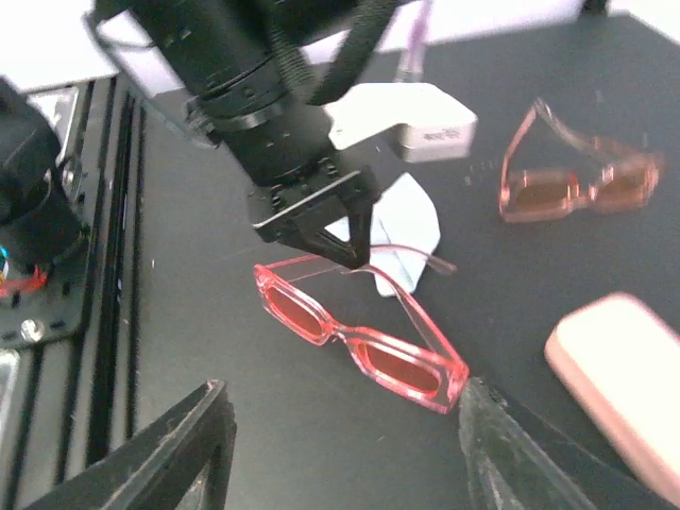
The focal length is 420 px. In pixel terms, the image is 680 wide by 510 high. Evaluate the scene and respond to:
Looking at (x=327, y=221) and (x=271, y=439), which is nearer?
(x=327, y=221)

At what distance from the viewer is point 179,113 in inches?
20.45

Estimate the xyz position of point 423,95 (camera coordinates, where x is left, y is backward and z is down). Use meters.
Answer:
(-0.047, -0.221, -0.086)

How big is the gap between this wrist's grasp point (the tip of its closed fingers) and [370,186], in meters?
0.131

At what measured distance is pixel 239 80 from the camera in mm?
181

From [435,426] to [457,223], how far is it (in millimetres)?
184

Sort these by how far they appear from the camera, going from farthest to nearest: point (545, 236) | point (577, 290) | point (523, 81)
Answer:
1. point (523, 81)
2. point (545, 236)
3. point (577, 290)

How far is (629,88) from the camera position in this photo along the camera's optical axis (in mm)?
501

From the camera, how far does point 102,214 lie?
0.407 metres

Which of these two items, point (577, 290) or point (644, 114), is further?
point (644, 114)

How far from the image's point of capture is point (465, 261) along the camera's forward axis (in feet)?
1.164

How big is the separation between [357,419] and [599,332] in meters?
0.172

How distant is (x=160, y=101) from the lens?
0.541m

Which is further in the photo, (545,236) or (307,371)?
(545,236)

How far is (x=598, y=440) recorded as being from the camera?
0.263m

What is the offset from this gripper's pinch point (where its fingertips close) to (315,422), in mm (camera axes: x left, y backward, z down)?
(17, -185, 79)

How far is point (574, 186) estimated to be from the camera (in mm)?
363

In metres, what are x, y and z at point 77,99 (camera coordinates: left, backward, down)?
(0.342, -0.543, -0.207)

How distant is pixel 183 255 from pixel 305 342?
0.146m

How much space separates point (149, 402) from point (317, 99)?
24.4 centimetres

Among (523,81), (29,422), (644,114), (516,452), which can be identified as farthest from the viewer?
(523,81)

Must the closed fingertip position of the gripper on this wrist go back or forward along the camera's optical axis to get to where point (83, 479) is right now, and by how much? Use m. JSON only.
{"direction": "back", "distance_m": 0.038}

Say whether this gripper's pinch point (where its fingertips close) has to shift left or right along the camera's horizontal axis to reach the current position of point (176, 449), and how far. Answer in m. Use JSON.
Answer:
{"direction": "left", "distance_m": 0.030}

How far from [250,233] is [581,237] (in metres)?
0.298

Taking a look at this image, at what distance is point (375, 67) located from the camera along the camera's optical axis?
0.561 metres

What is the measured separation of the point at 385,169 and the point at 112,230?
275mm

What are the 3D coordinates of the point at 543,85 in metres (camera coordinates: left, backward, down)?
(-0.259, -0.514, -0.213)
